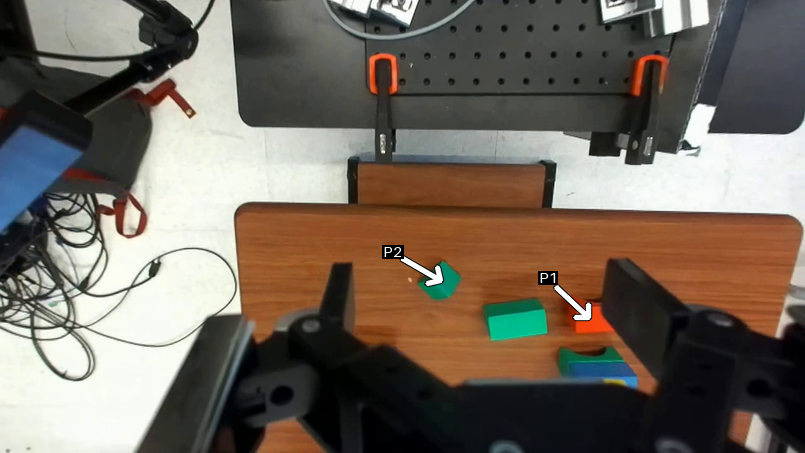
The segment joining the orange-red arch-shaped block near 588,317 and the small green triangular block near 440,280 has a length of 0.162 m.
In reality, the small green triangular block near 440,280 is 0.038 m wide.
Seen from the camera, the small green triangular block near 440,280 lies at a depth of 0.486 m.
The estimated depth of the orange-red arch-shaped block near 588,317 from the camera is 0.488 m.
